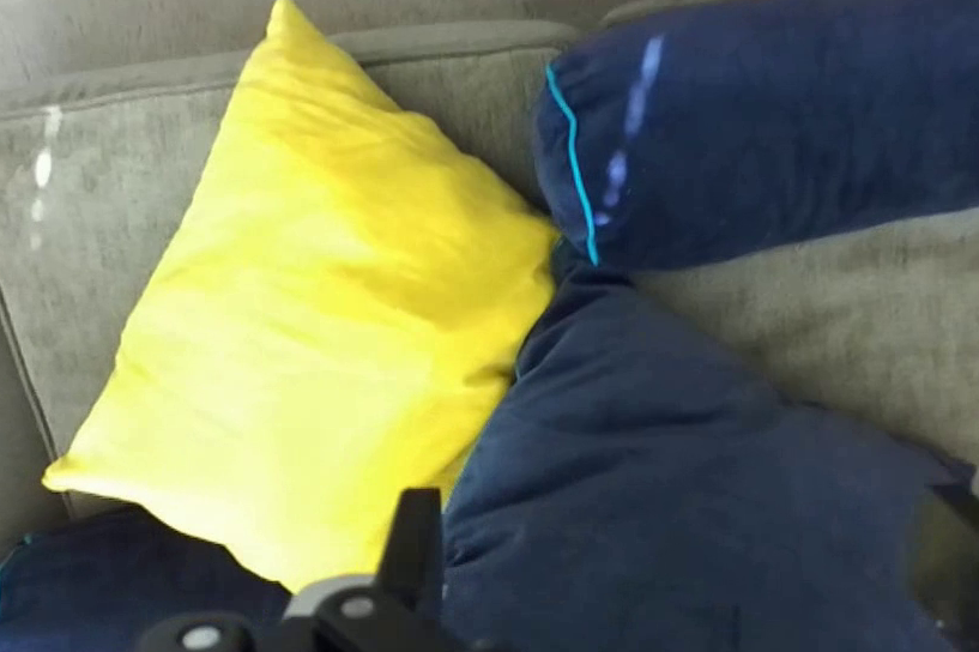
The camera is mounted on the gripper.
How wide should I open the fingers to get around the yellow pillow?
Best guess: 28.5cm.
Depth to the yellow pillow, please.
It's about 62.1cm away.
